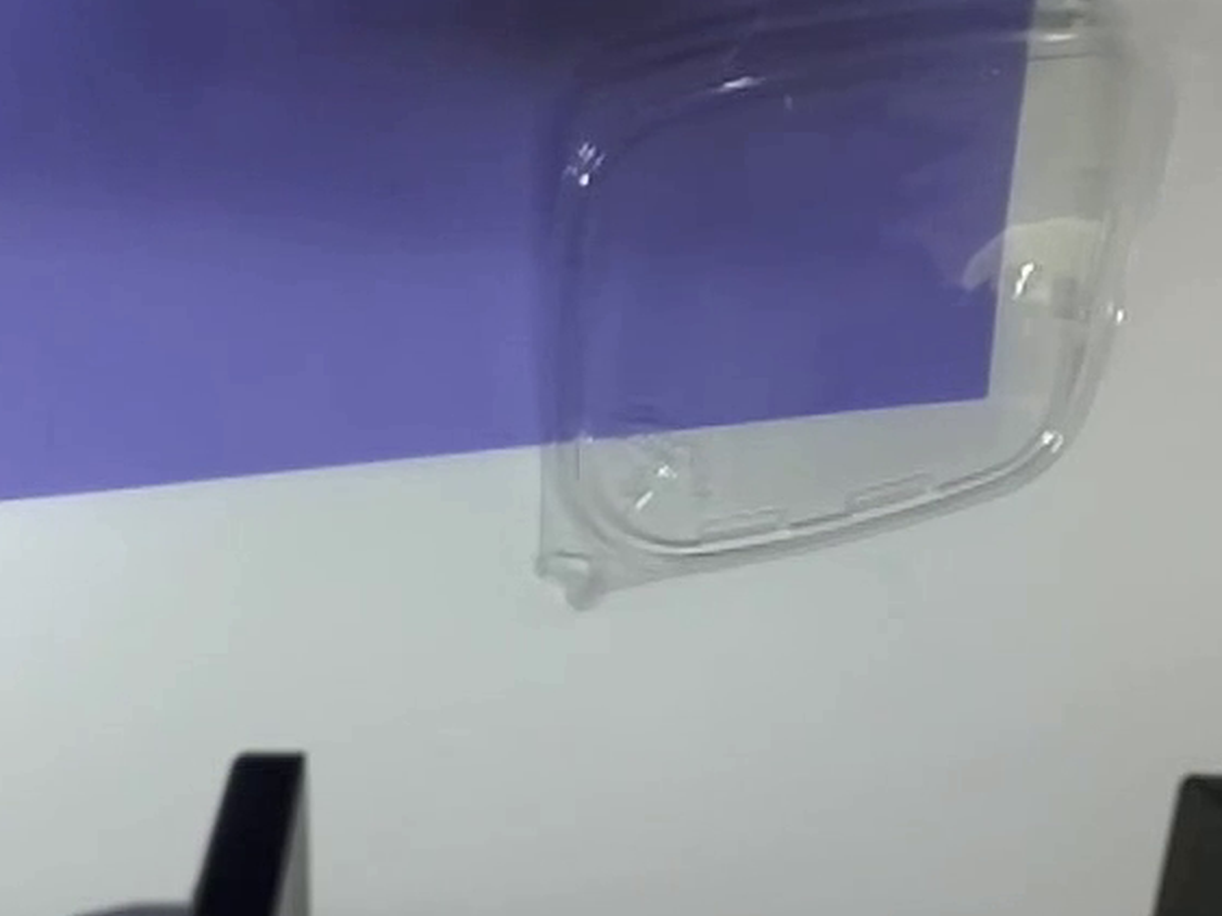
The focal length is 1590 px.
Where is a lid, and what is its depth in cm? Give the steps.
Position in the image: (856, 166)
Opposite edges: (765, 13), (897, 516)
Apparent size = sqrt((897 - 765)**2 + (516 - 13)**2) = 520 px
Real size ~ 15.1 cm
Depth = focal length * real size / apparent size = 1590 * 15.1 / 520 = 46.2 cm
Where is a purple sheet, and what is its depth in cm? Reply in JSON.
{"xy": [150, 183], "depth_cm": 37.3}
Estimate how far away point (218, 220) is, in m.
0.380
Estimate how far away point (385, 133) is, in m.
0.385
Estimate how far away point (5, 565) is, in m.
0.398
